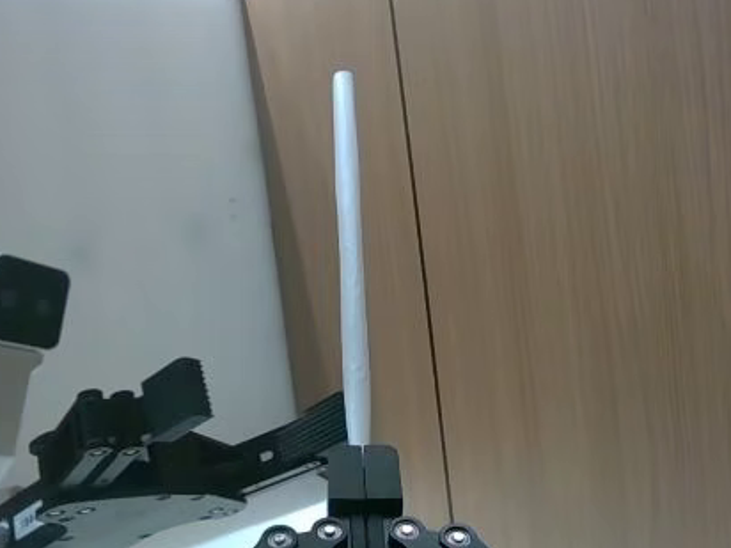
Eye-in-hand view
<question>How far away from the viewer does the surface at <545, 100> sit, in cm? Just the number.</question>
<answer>49.2</answer>
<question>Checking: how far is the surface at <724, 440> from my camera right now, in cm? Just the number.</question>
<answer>41.3</answer>
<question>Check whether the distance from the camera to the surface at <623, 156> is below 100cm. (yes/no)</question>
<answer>yes</answer>
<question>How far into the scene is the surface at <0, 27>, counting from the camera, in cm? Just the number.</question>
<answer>77.8</answer>
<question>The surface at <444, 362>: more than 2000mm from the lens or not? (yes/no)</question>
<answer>no</answer>
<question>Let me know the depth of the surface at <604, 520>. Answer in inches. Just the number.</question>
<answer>19.9</answer>
